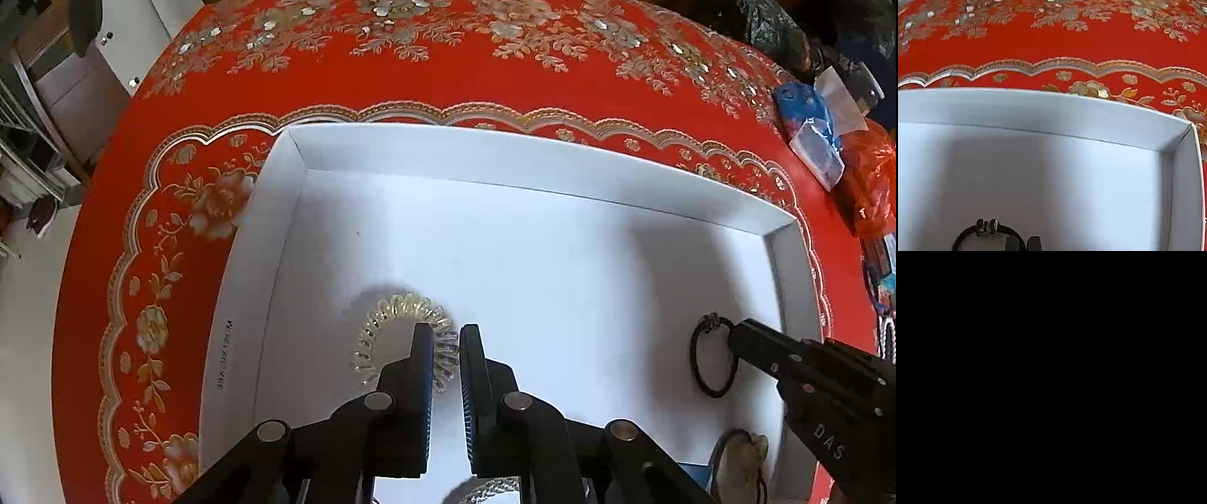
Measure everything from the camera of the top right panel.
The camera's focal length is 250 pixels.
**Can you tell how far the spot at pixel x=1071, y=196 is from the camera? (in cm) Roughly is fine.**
14 cm

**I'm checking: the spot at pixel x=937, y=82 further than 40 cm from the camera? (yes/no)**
no

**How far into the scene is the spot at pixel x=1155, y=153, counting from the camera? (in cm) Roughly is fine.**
15 cm

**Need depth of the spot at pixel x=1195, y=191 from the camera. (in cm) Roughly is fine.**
10 cm

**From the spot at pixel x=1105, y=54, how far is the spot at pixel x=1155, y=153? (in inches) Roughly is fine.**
4 in

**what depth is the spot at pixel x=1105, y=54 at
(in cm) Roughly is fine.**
21 cm

